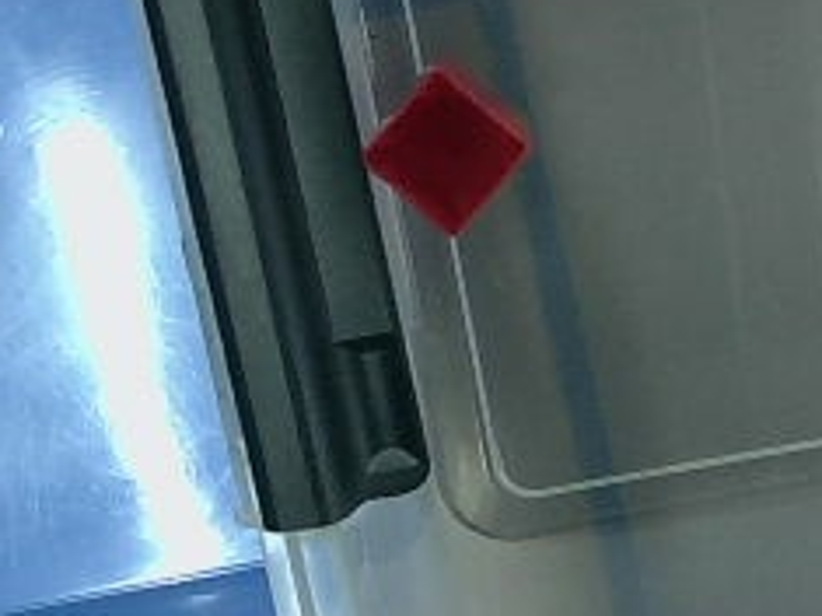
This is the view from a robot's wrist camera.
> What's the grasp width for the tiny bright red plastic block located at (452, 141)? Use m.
0.03 m
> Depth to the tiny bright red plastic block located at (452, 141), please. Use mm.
403 mm
